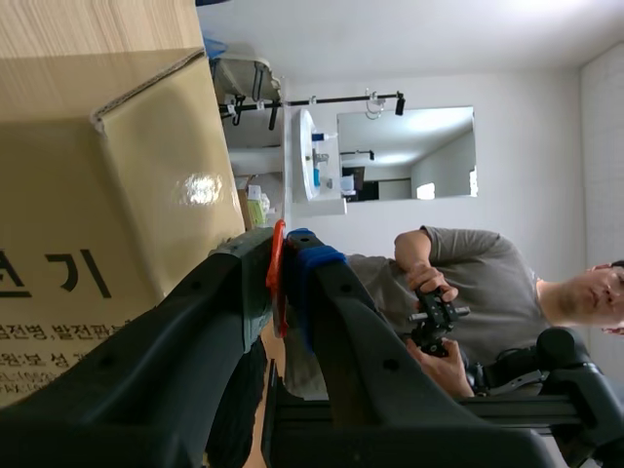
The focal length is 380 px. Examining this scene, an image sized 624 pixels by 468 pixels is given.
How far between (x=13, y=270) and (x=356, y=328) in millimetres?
114

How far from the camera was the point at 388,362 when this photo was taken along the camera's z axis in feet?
0.220

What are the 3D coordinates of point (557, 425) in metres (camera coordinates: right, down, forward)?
(0.474, 0.384, 0.744)

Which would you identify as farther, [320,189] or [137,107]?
[320,189]

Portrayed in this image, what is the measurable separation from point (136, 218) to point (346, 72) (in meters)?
2.393

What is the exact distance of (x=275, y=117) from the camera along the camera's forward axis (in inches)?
88.42

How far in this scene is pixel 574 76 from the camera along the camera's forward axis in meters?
2.303

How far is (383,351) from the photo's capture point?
0.224 feet

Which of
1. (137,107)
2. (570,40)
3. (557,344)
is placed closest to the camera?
(137,107)

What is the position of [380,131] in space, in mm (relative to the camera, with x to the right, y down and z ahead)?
(417, -667, 2528)

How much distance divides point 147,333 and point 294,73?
2402mm

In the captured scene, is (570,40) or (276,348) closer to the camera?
(276,348)

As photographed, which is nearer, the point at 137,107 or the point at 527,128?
the point at 137,107

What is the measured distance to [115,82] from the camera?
0.123 meters

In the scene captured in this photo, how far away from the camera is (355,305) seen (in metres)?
0.082

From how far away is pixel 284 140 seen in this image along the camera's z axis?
7.179 feet

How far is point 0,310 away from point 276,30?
1.927 meters

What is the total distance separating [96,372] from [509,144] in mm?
2667

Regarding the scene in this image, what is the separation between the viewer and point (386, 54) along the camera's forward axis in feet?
6.806

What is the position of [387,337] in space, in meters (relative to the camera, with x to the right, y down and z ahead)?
(0.013, 0.020, 0.072)

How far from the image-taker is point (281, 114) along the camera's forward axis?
7.668 ft

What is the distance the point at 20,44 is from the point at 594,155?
8.951ft

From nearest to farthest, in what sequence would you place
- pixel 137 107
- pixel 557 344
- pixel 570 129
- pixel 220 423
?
pixel 137 107
pixel 220 423
pixel 557 344
pixel 570 129
